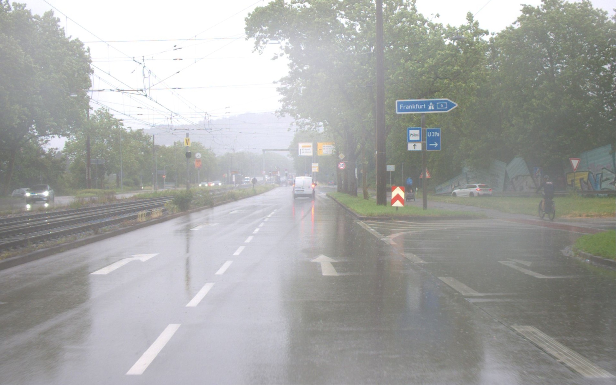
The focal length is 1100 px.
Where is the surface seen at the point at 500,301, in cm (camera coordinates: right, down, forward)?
(781, 450, 4408)

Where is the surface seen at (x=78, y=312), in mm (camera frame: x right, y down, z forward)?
(-2526, 1373, 12221)

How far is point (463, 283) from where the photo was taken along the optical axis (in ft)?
146

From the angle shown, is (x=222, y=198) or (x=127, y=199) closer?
(x=222, y=198)

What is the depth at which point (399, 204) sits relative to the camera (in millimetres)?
41173

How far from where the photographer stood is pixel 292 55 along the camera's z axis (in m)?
63.5

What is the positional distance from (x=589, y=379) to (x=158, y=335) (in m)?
4.25

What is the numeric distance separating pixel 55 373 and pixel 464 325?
123 feet

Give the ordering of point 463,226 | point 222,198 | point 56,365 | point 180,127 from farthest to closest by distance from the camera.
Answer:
point 222,198 → point 180,127 → point 463,226 → point 56,365

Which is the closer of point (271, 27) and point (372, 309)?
point (372, 309)

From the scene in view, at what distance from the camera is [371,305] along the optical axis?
4477 centimetres

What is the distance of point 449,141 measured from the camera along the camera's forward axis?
44.6 metres

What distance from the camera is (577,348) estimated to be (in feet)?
33.4

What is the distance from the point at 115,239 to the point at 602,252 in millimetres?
11625

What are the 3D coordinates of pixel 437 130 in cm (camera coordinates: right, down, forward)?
(535, -236, 4467)

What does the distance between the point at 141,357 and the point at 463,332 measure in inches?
1434

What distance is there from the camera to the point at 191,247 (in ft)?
169

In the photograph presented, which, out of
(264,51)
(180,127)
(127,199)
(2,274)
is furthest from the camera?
(127,199)

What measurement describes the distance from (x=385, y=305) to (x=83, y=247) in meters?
23.0

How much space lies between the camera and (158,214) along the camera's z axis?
38.7 meters

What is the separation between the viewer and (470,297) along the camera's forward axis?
145ft

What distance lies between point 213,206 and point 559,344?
46.4 m

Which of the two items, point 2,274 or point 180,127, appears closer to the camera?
point 2,274
